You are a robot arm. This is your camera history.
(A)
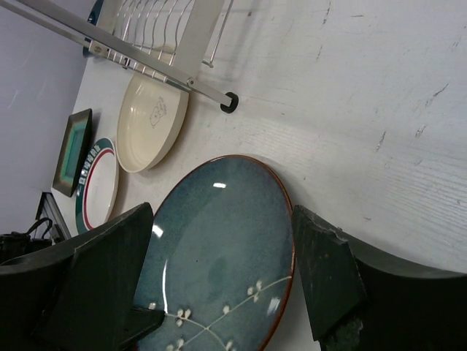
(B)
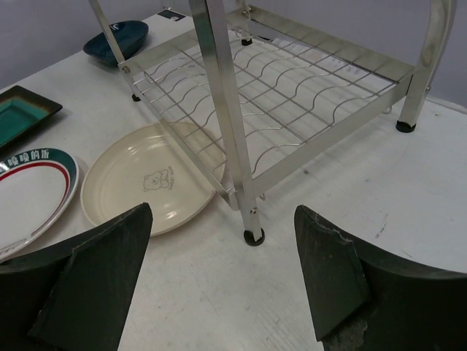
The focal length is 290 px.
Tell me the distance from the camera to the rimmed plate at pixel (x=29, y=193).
Roughly 17 inches from the viewpoint.
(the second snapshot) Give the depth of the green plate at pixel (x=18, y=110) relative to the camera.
Maybe 23 inches.
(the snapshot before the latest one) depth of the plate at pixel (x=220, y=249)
Depth: 11 inches.
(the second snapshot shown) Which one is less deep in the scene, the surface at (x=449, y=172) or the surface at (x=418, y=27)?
The surface at (x=449, y=172) is closer.
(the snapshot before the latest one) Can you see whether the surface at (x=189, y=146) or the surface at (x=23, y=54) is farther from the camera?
The surface at (x=23, y=54).
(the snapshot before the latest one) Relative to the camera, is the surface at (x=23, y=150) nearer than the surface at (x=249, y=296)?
Nope.
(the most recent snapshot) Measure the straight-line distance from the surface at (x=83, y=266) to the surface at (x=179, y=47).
approx 21 inches
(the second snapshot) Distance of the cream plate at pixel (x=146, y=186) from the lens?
Looks like 16 inches.
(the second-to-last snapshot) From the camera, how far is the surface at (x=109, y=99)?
Its depth is about 25 inches.
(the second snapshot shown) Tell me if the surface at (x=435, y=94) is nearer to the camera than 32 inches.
Yep.
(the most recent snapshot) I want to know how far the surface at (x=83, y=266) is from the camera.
I'd estimate 3 inches.
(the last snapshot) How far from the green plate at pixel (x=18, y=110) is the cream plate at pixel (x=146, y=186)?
Estimated: 16 inches.
